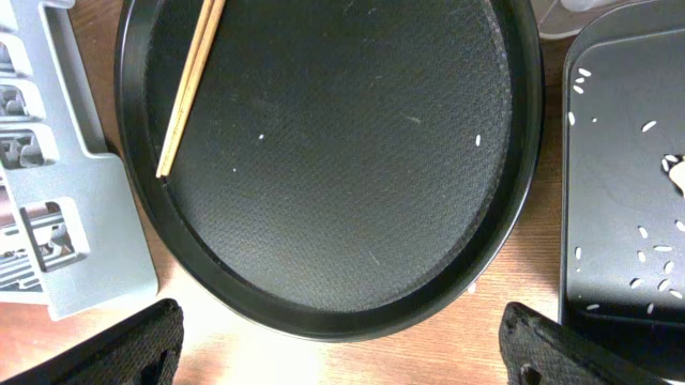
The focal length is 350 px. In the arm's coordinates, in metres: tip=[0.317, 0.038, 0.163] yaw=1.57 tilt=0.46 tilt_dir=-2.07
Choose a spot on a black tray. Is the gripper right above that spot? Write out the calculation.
Black tray: pixel (621, 160)
Where the gripper would land: (436, 193)
Error right in the picture ≈ 0.104 m
Error up in the picture ≈ 0.031 m
Picture right, in the arm's axes = (cos(yaw), sin(yaw)) = (cos(1.57), sin(1.57)) = (0.001, 1.000)
Picture up, in the arm's axes = (-sin(yaw), cos(yaw)) = (-1.000, 0.001)
Move = error right × picture right + error up × picture up = 0.104 × (0.001, 1.000) + 0.031 × (-1.000, 0.001) = (-0.031, 0.104) m
New position = tip + move = (0.317, 0.038) + (-0.031, 0.104) = (0.286, 0.142) m
Distance to move = √((-0.031)² + 0.104²) = 0.109 m
Lined up (within 0.02 m)? 0.109 ≥ 0.02, so no
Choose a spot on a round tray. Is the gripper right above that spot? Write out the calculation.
Round tray: pixel (321, 321)
Where the gripper would land: (436, 193)
Error right in the picture ≈ -0.091 m
Error up in the picture ≈ -0.124 m
Picture right, in the arm's axes = (cos(yaw), sin(yaw)) = (cos(1.57), sin(1.57)) = (0.001, 1.000)
Picture up, in the arm's axes = (-sin(yaw), cos(yaw)) = (-1.000, 0.001)
Move = error right × picture right + error up × picture up = -0.091 × (0.001, 1.000) + (-0.124) × (-1.000, 0.001) = (0.124, -0.091) m
New position = tip + move = (0.317, 0.038) + (0.124, -0.091) = (0.441, -0.053) m
Distance to move = √(0.124² + (-0.091)²) = 0.154 m
Lined up (within 0.02 m)? 0.154 ≥ 0.02, so no
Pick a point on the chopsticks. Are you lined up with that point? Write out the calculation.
Chopsticks: pixel (191, 86)
Where the gripper would land: (436, 193)
Error right in the picture ≈ -0.221 m
Error up in the picture ≈ 0.080 m
Picture right, in the arm's axes = (cos(yaw), sin(yaw)) = (cos(1.57), sin(1.57)) = (0.001, 1.000)
Picture up, in the arm's axes = (-sin(yaw), cos(yaw)) = (-1.000, 0.001)
Move = error right × picture right + error up × picture up = -0.221 × (0.001, 1.000) + 0.080 × (-1.000, 0.001) = (-0.080, -0.221) m
New position = tip + move = (0.317, 0.038) + (-0.080, -0.221) = (0.237, -0.183) m
Distance to move = √((-0.080)² + (-0.221)²) = 0.235 m
Lined up (within 0.02 m)? 0.235 ≥ 0.02, so no
